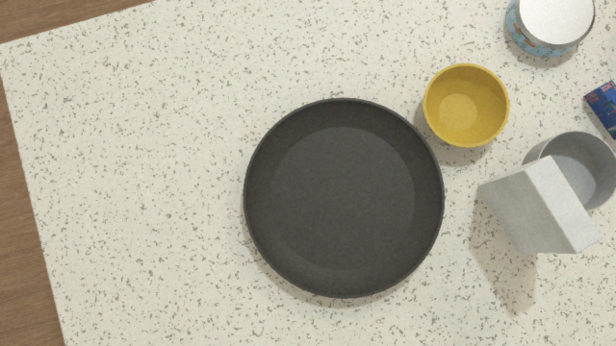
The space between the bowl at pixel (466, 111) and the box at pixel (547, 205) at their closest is 3.5 centimetres.
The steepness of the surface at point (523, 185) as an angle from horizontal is 90 deg.
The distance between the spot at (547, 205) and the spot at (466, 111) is 17.5 centimetres.
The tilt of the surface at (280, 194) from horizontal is 0 deg.
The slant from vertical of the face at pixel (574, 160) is 90 deg.
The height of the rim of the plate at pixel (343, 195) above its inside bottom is 2.1 centimetres.
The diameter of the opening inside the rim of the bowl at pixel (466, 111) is 8.2 centimetres.
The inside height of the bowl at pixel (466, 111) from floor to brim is 3.4 centimetres.
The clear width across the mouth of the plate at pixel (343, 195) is 20.0 centimetres.
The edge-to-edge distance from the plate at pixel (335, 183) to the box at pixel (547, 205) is 4.1 centimetres.
